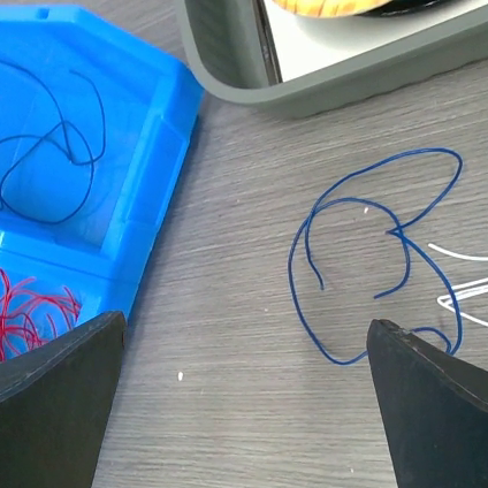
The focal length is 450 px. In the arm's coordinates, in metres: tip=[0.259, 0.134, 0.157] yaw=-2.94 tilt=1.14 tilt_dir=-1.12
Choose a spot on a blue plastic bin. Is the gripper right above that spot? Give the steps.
Blue plastic bin: at (35, 69)
Going straight down, the gripper lands at: (359, 346)
Offset right in the image: about -0.257 m
Offset up in the image: about 0.240 m
Image right, in the arm's axes = (cos(yaw), sin(yaw)) = (cos(-2.94), sin(-2.94)) = (-0.980, -0.200)
Image up, in the arm's axes = (-sin(yaw), cos(yaw)) = (0.200, -0.980)
Move = offset right * image right + offset up * image up = -0.257 * (-0.980, -0.200) + 0.240 * (0.200, -0.980) = (0.300, -0.184) m
New position = tip + move = (0.259, 0.134) + (0.300, -0.184) = (0.559, -0.050) m
Length of the move = sqrt(0.300^2 + (-0.184)^2) = 0.352 m
Lined up (within 0.02 m)? 0.352 >= 0.02, so no
